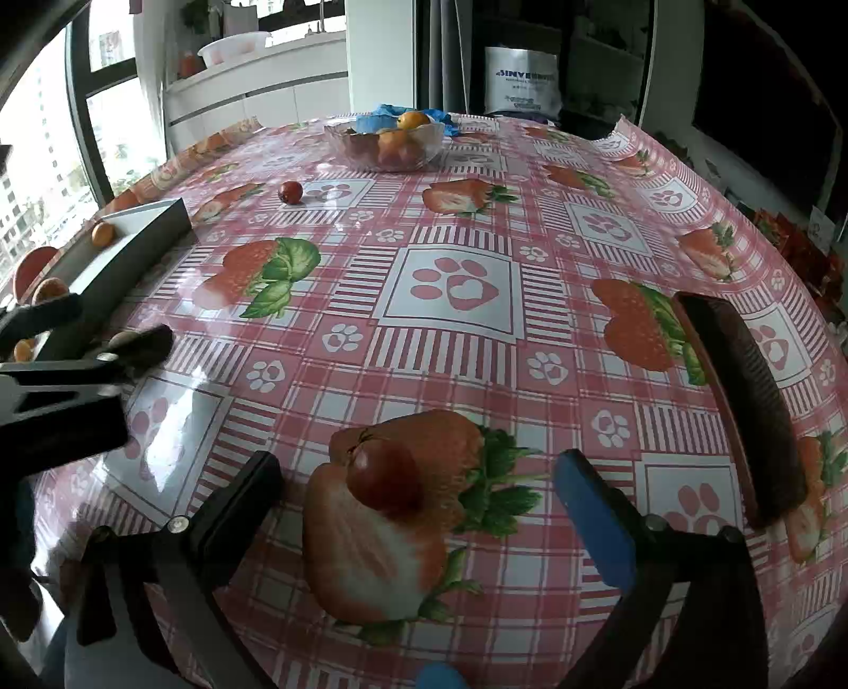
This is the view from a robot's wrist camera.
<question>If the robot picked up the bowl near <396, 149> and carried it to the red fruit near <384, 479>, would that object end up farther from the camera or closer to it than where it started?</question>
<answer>Closer.</answer>
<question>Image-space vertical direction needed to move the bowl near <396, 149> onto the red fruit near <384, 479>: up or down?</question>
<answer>Down.</answer>
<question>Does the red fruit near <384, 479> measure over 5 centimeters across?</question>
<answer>No.</answer>
